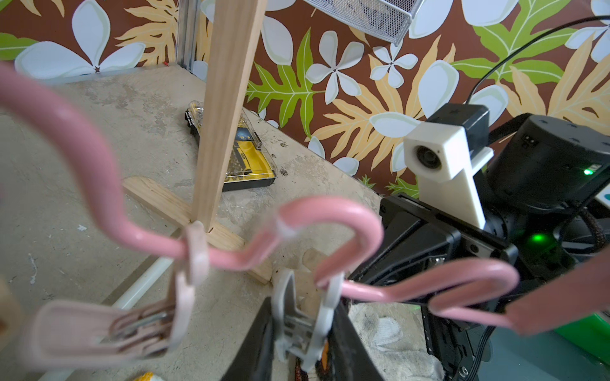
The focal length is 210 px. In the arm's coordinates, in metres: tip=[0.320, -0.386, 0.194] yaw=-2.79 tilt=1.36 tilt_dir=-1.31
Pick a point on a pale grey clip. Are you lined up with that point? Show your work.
Pale grey clip: at (290, 326)
Spot straight below the gripper: (303, 307)
Gap right in the picture ≈ -0.008 m
Gap up in the picture ≈ -0.010 m
Picture right, in the arm's axes = (cos(yaw), sin(yaw)) = (cos(-2.79), sin(-2.79)) = (-0.939, -0.344)
Picture up, in the arm's axes = (-sin(yaw), cos(yaw)) = (0.344, -0.939)
Move = gap right · picture right + gap up · picture up = -0.008 · (-0.939, -0.344) + (-0.010) · (0.344, -0.939) = (0.004, 0.012) m
Target = tip + move = (0.320, -0.386) + (0.004, 0.012) = (0.324, -0.374) m
Distance to move = √(0.004² + 0.012²) = 0.013 m
Lined up (within 0.02 m)? 0.013 < 0.02, so yes
